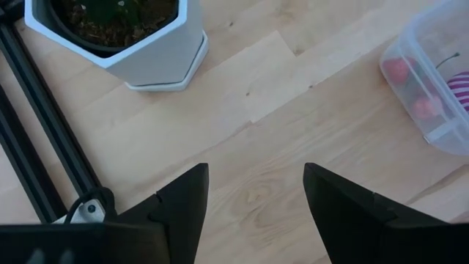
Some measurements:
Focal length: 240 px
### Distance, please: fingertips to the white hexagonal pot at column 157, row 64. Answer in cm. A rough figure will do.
17 centimetres

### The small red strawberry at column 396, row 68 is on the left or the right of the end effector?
right

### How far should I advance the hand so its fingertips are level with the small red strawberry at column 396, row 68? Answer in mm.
190 millimetres

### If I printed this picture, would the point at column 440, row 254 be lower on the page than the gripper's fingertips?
yes

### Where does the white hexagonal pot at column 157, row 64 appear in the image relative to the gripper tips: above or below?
above

